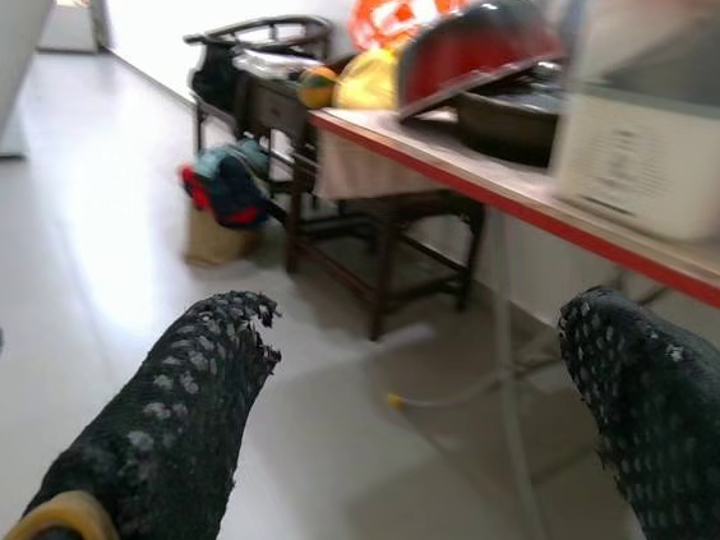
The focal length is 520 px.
measured depth of point [674, 160] - 49.2 cm.
3D distance between point [432, 33] and point [640, 204] - 45.4 cm.
viewer distance to point [493, 148] - 79.8 cm.
3D dist point [493, 148] to point [638, 510] - 77.1 cm.
camera-to-point [640, 204] distance - 53.1 cm.
Euclidean point [414, 51]–point [594, 324] - 82.9 cm.
point [594, 324] depth estimate - 8.9 cm.
point [414, 51] camera depth - 83.5 cm.
